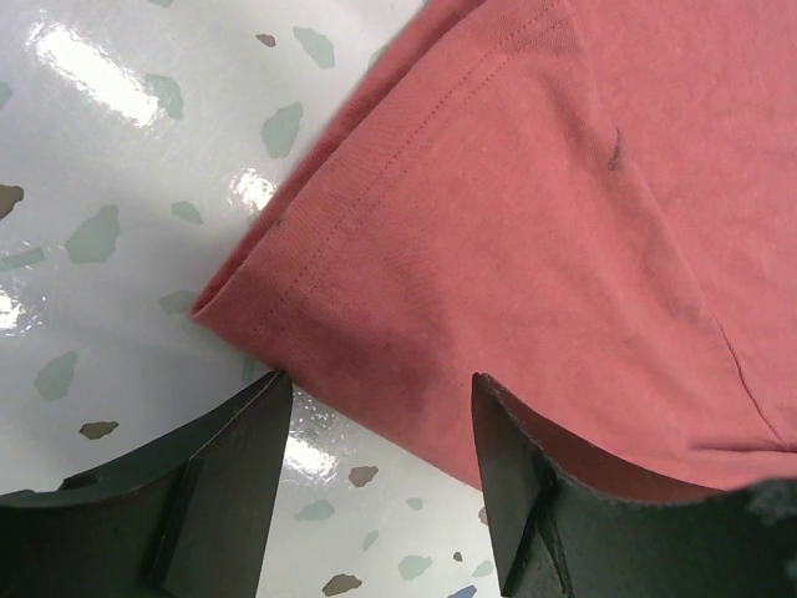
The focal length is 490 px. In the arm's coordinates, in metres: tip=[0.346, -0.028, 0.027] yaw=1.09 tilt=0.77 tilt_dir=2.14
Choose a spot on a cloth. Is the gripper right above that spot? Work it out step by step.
Cloth: at (546, 204)
Where the gripper would land: (359, 367)
Error right in the image ≈ 0.077 m
Error up in the image ≈ 0.054 m
Image right, in the arm's axes = (cos(yaw), sin(yaw)) = (cos(1.09), sin(1.09)) = (0.462, 0.887)
Image up, in the arm's axes = (-sin(yaw), cos(yaw)) = (-0.887, 0.462)
Move = error right × image right + error up × image up = 0.077 × (0.462, 0.887) + 0.054 × (-0.887, 0.462) = (-0.012, 0.093) m
New position = tip + move = (0.346, -0.028) + (-0.012, 0.093) = (0.334, 0.065) m
Distance to move = √((-0.012)² + 0.093²) = 0.094 m
Lined up (within 0.02 m)? 0.094 ≥ 0.02, so no
